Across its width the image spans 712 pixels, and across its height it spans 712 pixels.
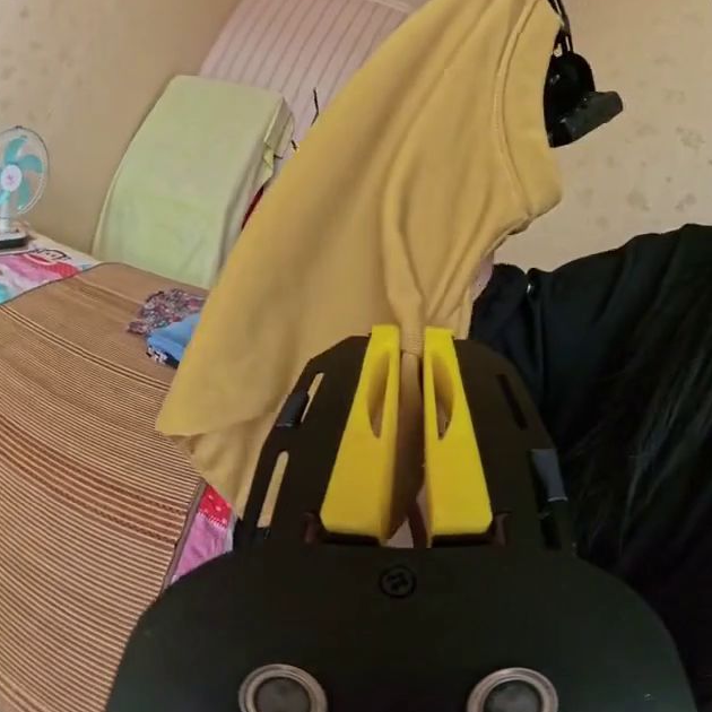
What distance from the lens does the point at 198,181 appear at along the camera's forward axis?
2.00m

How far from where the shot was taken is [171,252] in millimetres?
2102

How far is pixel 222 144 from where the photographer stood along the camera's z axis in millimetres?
1981

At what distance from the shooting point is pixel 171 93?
69.35 inches

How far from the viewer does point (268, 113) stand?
1997 millimetres

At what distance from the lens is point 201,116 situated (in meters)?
1.88

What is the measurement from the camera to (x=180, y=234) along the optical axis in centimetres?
207.7
